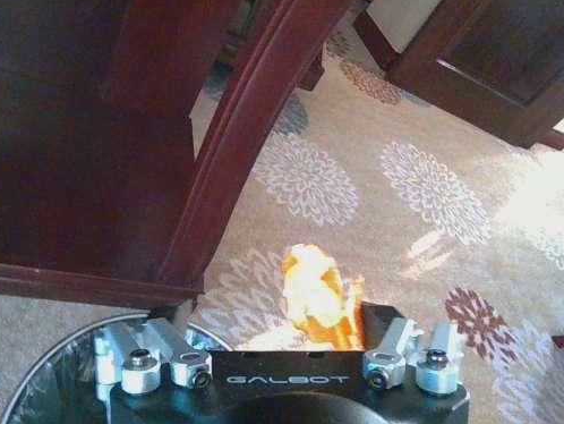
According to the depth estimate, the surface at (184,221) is 59 cm from the camera.
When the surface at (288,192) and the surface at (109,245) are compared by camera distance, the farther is the surface at (288,192).
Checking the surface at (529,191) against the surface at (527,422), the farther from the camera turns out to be the surface at (529,191).
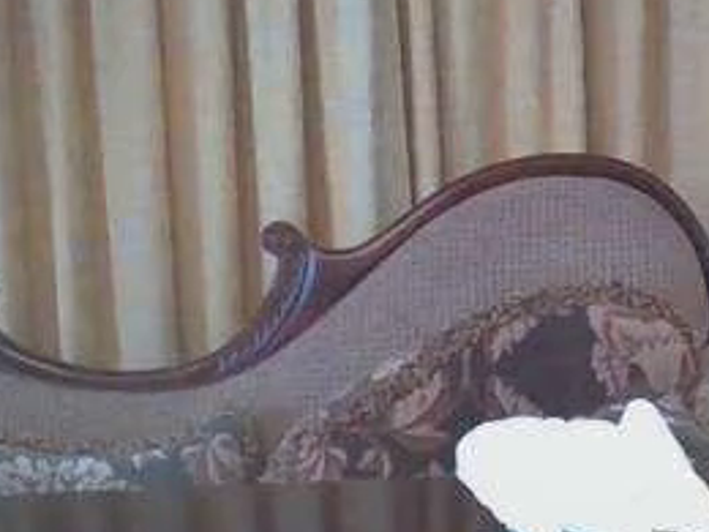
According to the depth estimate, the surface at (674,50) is 245 cm from the camera.
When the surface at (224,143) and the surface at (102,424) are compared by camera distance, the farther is the surface at (224,143).
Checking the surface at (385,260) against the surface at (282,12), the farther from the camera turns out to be the surface at (282,12).
